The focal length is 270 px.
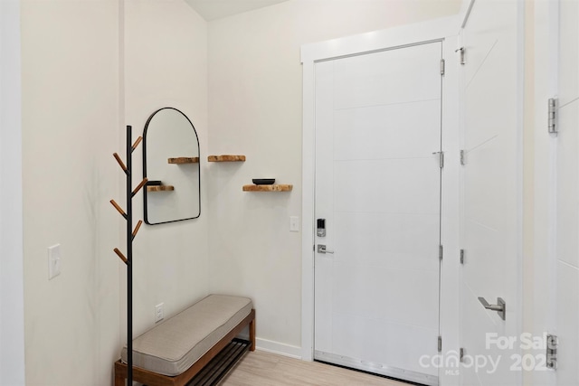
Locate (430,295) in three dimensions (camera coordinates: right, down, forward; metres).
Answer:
(0.96, 0.70, 1.84)

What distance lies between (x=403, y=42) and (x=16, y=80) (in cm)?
203

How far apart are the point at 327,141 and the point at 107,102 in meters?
1.48

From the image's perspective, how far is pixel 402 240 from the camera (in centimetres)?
191

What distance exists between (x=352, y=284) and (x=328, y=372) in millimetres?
668

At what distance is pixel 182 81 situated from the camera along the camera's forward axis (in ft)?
7.25

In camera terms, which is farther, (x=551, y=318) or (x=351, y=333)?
(x=351, y=333)

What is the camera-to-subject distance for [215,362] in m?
2.08

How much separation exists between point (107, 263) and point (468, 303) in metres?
2.14

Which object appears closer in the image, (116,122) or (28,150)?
(28,150)

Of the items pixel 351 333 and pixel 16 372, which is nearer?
pixel 16 372

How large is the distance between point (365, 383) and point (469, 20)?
7.88 feet

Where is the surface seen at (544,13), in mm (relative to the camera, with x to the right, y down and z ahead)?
(715, -505, 760)

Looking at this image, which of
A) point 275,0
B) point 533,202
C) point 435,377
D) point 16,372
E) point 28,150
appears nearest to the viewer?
point 16,372

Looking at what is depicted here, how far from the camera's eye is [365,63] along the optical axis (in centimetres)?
199

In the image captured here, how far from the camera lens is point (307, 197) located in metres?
2.16

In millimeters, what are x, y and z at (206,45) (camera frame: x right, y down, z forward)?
(-766, -1365, 2504)

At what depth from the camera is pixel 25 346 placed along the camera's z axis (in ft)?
3.84

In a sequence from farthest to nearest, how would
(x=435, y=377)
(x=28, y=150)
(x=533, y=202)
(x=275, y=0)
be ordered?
(x=275, y=0)
(x=435, y=377)
(x=28, y=150)
(x=533, y=202)

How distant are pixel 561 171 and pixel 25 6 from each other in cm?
207

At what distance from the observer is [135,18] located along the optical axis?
1.78 m

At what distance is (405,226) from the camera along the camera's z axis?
6.24 feet

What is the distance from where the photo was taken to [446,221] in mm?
1795
